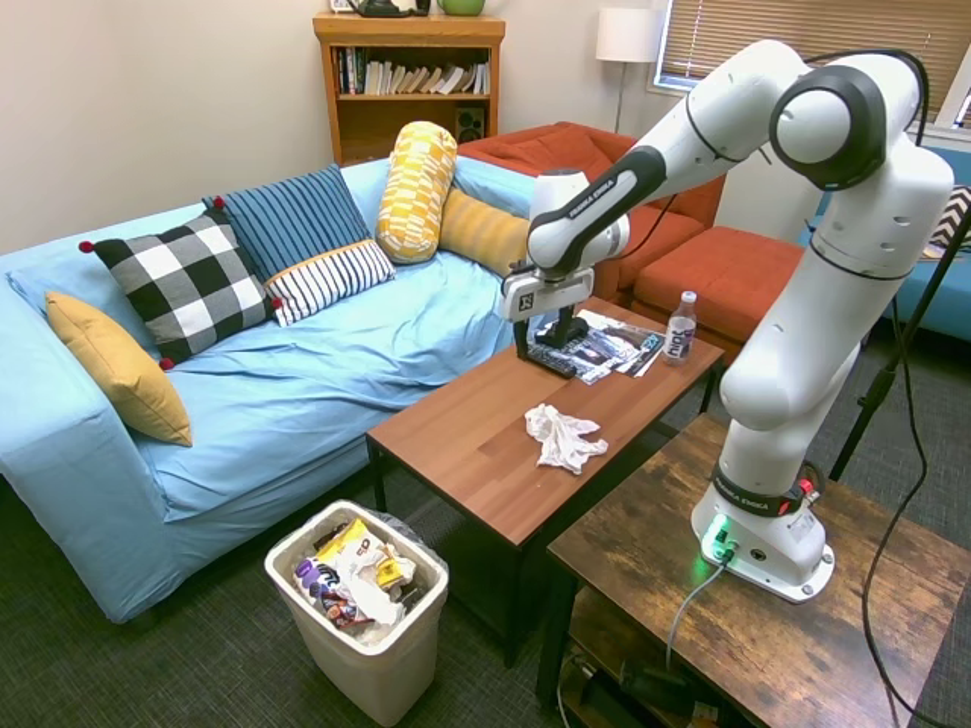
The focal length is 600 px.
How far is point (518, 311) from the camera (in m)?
1.07
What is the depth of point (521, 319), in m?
1.09
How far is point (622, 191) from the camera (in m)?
0.80
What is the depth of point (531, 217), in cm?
102.1
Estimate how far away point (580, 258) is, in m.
0.91
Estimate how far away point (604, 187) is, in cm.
81.5
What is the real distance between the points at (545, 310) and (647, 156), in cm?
38.8
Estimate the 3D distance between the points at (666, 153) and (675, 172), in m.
0.03
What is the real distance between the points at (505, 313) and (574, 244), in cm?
23.0
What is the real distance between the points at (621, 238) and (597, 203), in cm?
14.5
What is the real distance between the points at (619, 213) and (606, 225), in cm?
2.8
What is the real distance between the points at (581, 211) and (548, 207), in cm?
14.9
